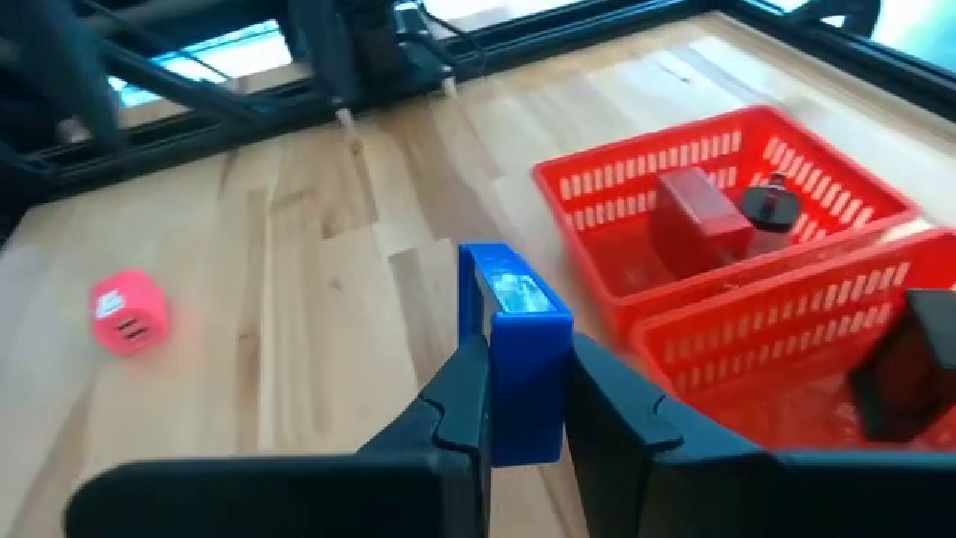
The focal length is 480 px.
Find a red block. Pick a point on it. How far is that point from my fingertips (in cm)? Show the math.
Where the fingertips would meet: at (533, 350), depth ≈ 10.9 cm
Red block: at (127, 299), depth ≈ 29.5 cm
Ahead = object depth - fingertip depth = 29.5 - 10.9 = 18.6 cm
Right of the fingertips ≈ -23.2 cm
Down from the fingertips ≈ 0.1 cm
Straight-line distance = sqrt(ahead^2 + right^2 + down^2) = sqrt(18.6^2 + (-23.2)^2 + 0.1^2) = 29.7 cm
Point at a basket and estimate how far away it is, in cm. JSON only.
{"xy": [749, 142], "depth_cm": 30.2}
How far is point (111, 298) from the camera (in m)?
0.297
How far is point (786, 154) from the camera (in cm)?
28.4
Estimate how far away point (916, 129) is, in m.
0.348
